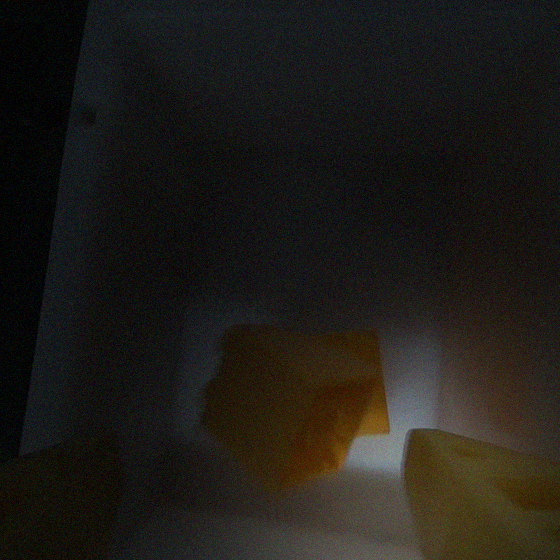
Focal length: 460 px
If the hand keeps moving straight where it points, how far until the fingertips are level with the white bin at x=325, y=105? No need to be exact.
That'd be 81 millimeters.
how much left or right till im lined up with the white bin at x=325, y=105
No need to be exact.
From here, 20 millimeters to the right.
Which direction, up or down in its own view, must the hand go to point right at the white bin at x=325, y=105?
Up from the camera's view.
